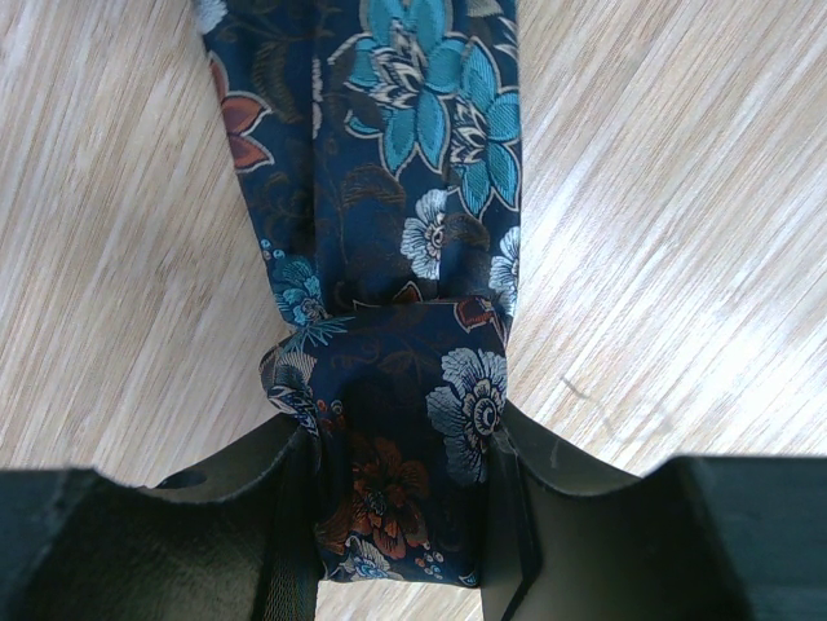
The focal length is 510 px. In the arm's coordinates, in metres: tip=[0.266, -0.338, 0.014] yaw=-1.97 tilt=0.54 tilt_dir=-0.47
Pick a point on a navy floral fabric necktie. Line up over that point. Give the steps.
Navy floral fabric necktie: at (371, 110)
Where the gripper would land: (403, 375)
Offset right in the image ≈ -0.007 m
Offset up in the image ≈ 0.072 m
Image right, in the arm's axes = (cos(yaw), sin(yaw)) = (cos(-1.97), sin(-1.97)) = (-0.389, -0.921)
Image up, in the arm's axes = (-sin(yaw), cos(yaw)) = (0.921, -0.389)
Move = offset right × image right + offset up × image up = -0.007 × (-0.389, -0.921) + 0.072 × (0.921, -0.389) = (0.069, -0.022) m
Target = tip + move = (0.266, -0.338) + (0.069, -0.022) = (0.335, -0.360) m
Length of the move = √(0.069² + (-0.022)²) = 0.072 m
Lined up before moving (within 0.02 m)? 0.072 ≥ 0.02, so no
